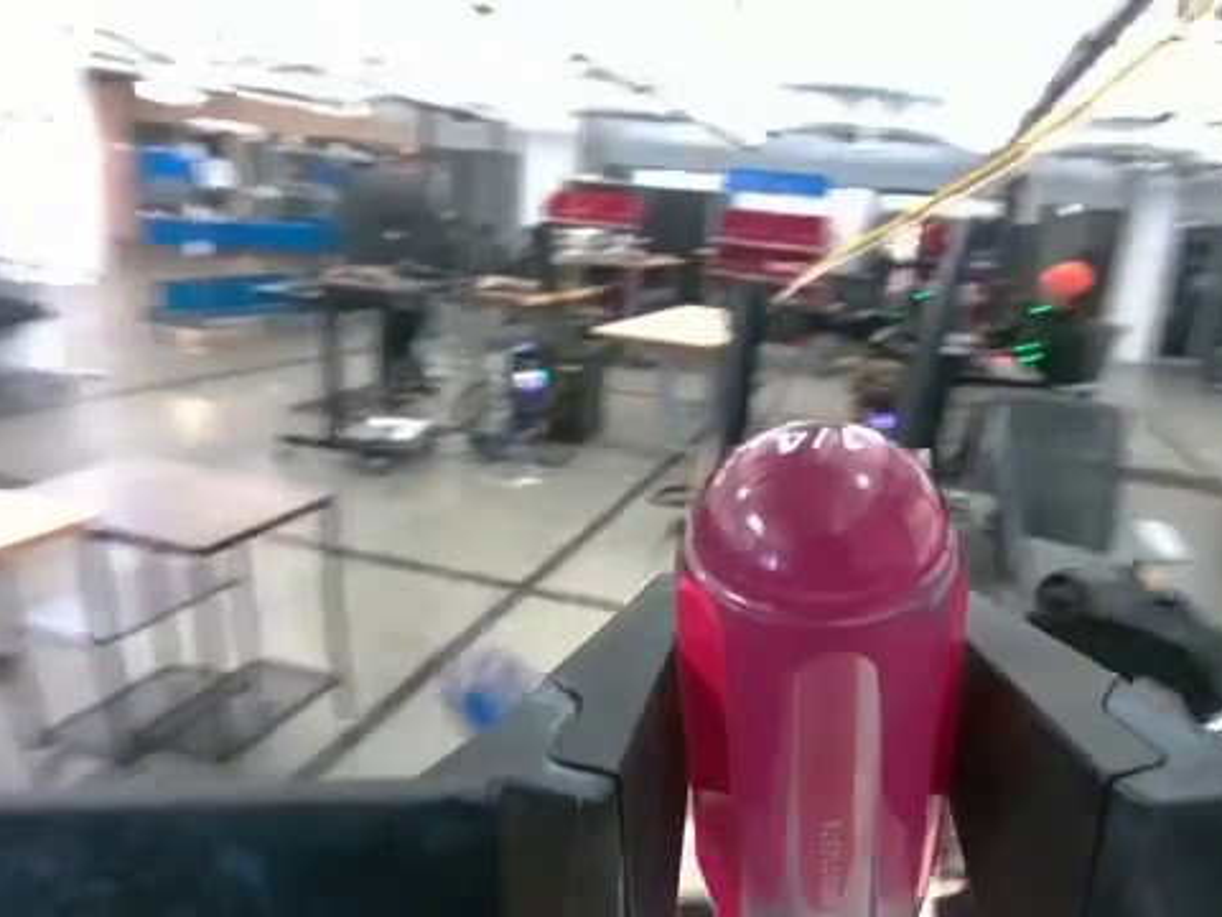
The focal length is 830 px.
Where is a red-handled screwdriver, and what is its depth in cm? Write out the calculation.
Location: (821, 635)
Opposite edges: (681, 668), (961, 668)
Size in the image = 961 - 681 = 280 px
True size ~ 2.8 cm
Depth = focal length * true size / size in the image = 830 * 2.8 / 280 = 8.3 cm
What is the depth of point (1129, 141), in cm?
513.7
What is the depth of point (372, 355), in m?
5.076
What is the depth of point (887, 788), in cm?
8.0
